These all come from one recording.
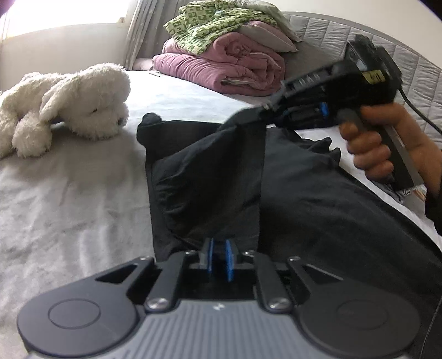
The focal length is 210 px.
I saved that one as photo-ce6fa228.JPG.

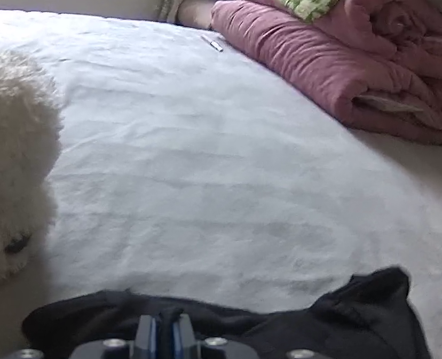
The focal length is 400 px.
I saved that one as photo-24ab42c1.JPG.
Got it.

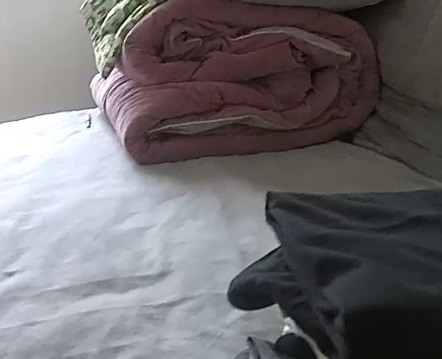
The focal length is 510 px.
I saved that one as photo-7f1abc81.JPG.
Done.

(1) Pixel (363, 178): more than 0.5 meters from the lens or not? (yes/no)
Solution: yes
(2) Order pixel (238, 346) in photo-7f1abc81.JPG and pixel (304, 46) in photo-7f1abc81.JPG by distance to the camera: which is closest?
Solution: Pixel (238, 346) in photo-7f1abc81.JPG is closest.
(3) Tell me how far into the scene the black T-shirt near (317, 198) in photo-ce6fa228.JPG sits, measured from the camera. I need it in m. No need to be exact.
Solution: The camera is 0.27 meters from the black T-shirt near (317, 198) in photo-ce6fa228.JPG.
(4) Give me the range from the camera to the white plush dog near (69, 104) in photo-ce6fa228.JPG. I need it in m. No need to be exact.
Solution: I'd say 0.21 meters.
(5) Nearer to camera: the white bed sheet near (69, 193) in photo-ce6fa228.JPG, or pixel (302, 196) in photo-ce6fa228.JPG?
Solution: That would be the white bed sheet near (69, 193) in photo-ce6fa228.JPG.
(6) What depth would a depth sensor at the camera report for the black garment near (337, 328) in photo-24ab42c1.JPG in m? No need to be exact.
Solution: 0.23 meters.
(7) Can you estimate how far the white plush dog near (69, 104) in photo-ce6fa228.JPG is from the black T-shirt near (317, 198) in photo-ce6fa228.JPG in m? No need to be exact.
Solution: It's about 0.37 meters.
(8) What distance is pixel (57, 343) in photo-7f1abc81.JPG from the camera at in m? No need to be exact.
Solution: 0.40 meters from the camera.
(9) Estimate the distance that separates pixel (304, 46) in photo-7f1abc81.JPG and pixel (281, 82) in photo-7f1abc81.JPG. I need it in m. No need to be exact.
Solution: It's about 0.08 meters.
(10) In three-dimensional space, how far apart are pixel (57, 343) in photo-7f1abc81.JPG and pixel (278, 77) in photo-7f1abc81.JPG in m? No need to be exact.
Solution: 0.72 meters or so.
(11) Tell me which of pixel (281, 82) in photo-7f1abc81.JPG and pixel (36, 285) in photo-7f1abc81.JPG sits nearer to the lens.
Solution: Pixel (36, 285) in photo-7f1abc81.JPG is closest.
